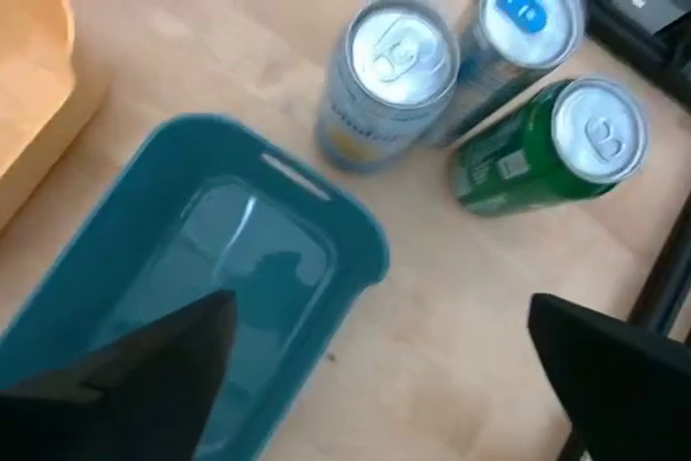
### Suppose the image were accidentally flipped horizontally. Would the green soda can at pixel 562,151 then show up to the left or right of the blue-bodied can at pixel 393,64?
left

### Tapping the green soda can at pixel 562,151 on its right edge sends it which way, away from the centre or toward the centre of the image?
toward the centre

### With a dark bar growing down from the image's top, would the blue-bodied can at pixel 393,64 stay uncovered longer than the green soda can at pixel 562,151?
no

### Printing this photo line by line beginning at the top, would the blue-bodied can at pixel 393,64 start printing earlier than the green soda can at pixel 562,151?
yes

